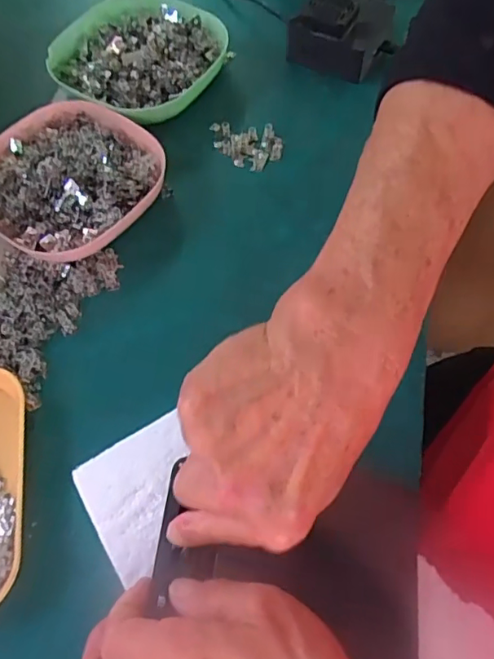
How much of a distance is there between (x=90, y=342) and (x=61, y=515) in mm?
114

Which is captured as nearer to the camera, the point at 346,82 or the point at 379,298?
the point at 379,298

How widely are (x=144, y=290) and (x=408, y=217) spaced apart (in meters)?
0.223

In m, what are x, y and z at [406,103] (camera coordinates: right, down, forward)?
(0.069, -0.097, 0.232)

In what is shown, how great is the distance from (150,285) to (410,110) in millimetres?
226

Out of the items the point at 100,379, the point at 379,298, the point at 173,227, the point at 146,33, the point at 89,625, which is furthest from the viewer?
the point at 146,33

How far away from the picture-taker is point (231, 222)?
421 mm

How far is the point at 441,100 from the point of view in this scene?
0.226 m

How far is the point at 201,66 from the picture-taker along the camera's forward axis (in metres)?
0.473

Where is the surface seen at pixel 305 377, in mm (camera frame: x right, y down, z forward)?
(23, 19, 216)

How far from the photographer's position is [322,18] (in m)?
0.459

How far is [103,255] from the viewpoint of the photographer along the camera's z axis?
397mm

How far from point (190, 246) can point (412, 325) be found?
8.80 inches

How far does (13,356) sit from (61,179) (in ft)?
0.429

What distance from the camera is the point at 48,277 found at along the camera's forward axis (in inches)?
15.32

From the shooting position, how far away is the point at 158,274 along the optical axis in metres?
0.402

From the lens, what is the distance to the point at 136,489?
310mm

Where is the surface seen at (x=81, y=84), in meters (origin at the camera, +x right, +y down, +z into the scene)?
(-0.141, -0.210, 0.465)

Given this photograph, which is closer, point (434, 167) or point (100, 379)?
point (434, 167)

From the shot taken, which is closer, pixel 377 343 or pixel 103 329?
pixel 377 343

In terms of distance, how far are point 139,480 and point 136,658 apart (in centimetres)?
9.6

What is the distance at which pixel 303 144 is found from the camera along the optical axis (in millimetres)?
448

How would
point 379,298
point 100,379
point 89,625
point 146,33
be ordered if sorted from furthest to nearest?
point 146,33
point 100,379
point 89,625
point 379,298
